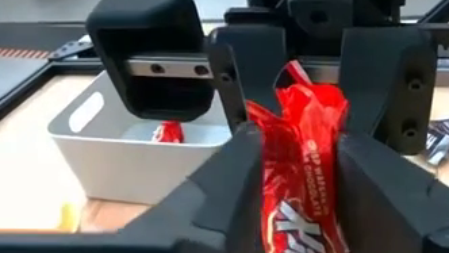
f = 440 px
Prompt: From the tips of the fingers, how far is it to the red candy bar @ (303, 244) in centimetres? Leave out the unit.
Response: 2.4

